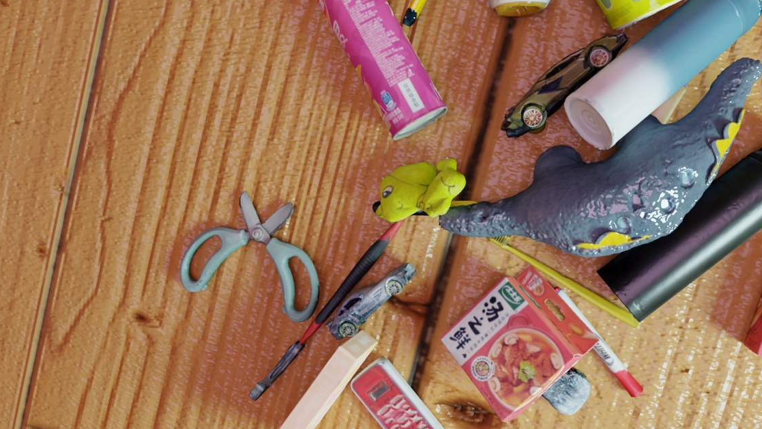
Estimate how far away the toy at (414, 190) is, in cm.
68.9
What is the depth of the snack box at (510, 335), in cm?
66.9
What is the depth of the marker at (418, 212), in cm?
71.0
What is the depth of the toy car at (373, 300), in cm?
70.7
